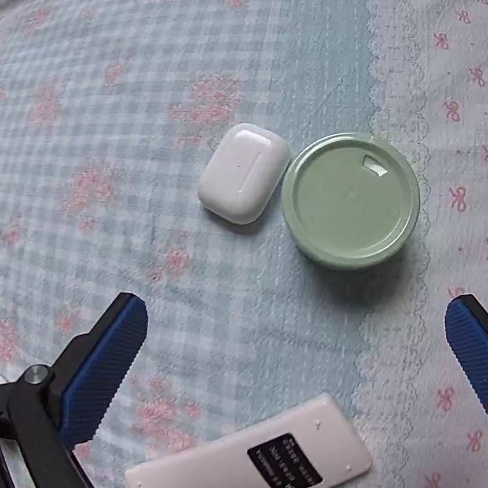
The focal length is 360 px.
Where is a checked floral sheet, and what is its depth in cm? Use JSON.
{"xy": [90, 91], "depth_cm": 25.3}
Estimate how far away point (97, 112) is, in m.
0.246
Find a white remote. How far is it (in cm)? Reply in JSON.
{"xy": [249, 462], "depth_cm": 15.8}
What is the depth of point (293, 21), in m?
0.247
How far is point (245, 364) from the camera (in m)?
0.189
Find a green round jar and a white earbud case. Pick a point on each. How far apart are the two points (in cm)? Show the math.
Green round jar: at (351, 201), depth ~ 17.1 cm
White earbud case: at (243, 172), depth ~ 20.2 cm
Offset in the image plane ~ 5.9 cm
Depth offset = 20.2 - 17.1 = 3.1 cm
Straight-line distance = sqrt(offset in the image plane**2 + depth offset**2) = sqrt(5.9**2 + 3.1**2) = 6.7 cm
